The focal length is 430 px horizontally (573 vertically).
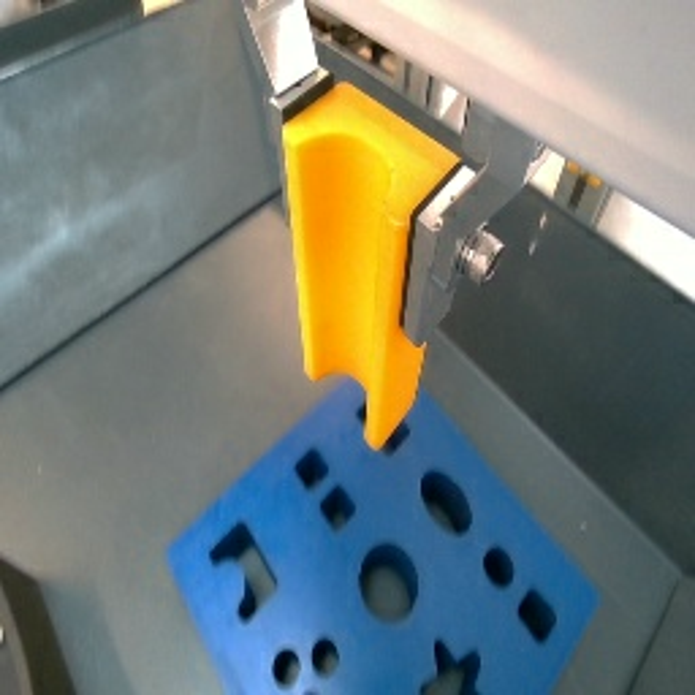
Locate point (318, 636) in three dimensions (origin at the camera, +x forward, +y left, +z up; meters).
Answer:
(0.288, 0.014, -0.149)

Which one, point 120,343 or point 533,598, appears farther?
point 120,343

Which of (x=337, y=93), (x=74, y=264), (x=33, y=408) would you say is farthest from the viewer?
(x=74, y=264)

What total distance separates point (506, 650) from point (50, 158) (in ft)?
1.805

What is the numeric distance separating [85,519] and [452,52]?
1.374ft

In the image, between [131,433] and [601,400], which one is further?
[131,433]

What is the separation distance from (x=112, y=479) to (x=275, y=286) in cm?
22.7

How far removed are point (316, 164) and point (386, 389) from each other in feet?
0.222

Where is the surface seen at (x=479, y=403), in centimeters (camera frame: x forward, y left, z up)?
(42.9, -14.1, -4.2)

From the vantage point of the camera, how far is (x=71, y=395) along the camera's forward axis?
43.5cm

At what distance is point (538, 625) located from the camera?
1.014ft

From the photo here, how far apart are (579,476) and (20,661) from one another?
1.487ft

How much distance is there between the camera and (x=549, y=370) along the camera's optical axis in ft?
1.253

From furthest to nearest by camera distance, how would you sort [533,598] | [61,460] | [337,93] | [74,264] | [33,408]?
[74,264] > [33,408] > [61,460] > [533,598] > [337,93]

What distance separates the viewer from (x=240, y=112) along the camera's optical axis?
0.547 metres

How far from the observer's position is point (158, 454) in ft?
1.326

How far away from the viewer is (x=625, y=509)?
0.371 m

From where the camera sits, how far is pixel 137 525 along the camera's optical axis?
1.226 ft

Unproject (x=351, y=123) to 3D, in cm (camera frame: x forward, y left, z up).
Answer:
(12.7, -0.4, 5.1)

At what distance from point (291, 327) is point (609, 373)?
304mm

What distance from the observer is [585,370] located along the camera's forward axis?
35.6cm

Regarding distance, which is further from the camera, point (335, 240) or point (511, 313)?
point (511, 313)

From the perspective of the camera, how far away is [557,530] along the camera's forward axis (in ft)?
1.212
